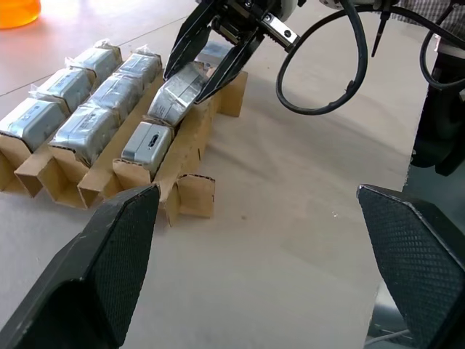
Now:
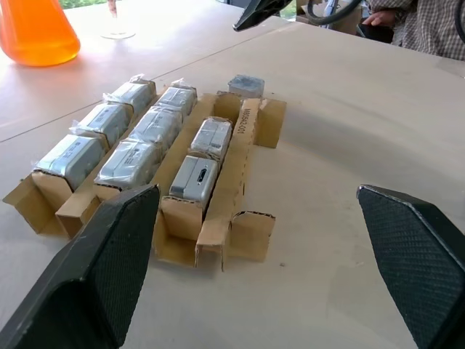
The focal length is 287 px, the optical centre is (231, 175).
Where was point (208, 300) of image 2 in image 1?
[156, 250]
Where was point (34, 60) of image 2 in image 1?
out of view
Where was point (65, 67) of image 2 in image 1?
[26, 28]
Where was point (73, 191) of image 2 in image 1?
[32, 152]
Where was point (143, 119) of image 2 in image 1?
[103, 85]
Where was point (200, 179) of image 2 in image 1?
[151, 144]
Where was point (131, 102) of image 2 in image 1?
[94, 67]
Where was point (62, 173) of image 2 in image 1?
[20, 135]
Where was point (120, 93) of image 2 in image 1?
[83, 58]
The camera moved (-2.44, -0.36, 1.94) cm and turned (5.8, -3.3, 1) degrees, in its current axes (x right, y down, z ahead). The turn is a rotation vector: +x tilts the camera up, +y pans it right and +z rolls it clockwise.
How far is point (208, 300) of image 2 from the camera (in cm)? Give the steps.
In image 1: (156, 250)
Lens distortion: small
With the camera's turn undone = (156, 250) rotated by (-5.8, 3.3, -1) degrees = (173, 282)
Parallax in x = 173 - 208 = -35 px
Pixels from centre = 173 - 231 = -58 px
Depth = (focal length * move right - pixels from centre * move ahead) / parallax = (287 * (-2.44) - (-58) * 1.94) / (-35) = (-700.28 - (-112.52)) / (-35) = -587.76 / (-35) = 16.8 cm
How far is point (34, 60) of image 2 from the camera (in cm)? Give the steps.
In image 1: out of view, so can't triangulate
Estimated depth ~ 36.7 cm
